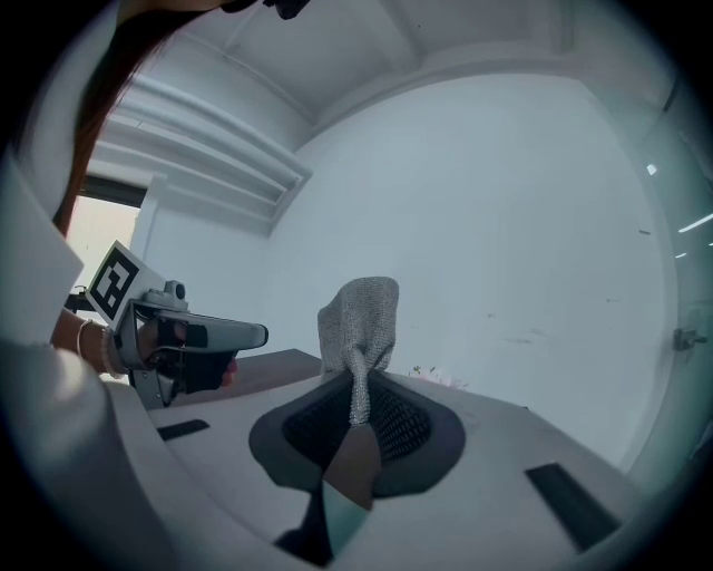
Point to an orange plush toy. not in the image
Can you see the cloth? yes
